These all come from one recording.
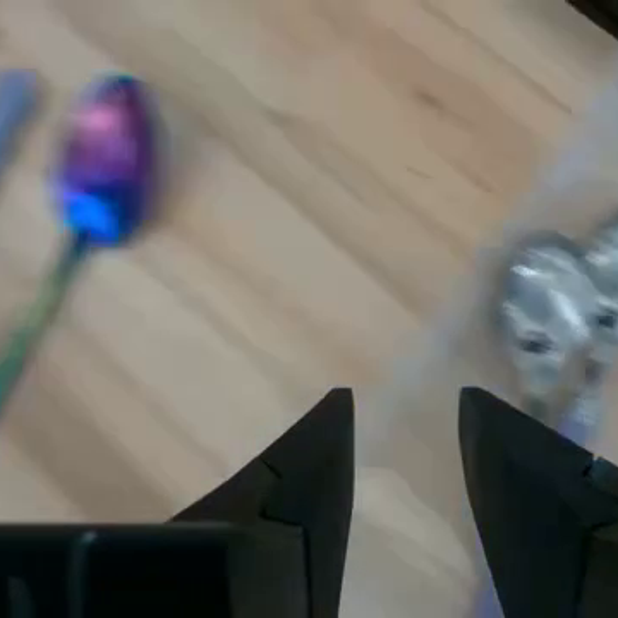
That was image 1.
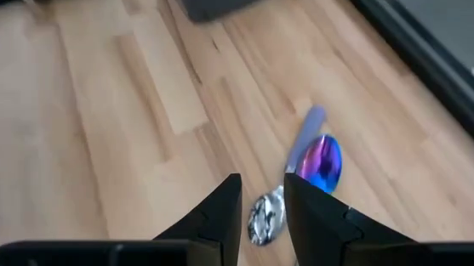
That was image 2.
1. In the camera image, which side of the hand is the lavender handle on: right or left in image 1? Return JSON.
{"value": "left"}
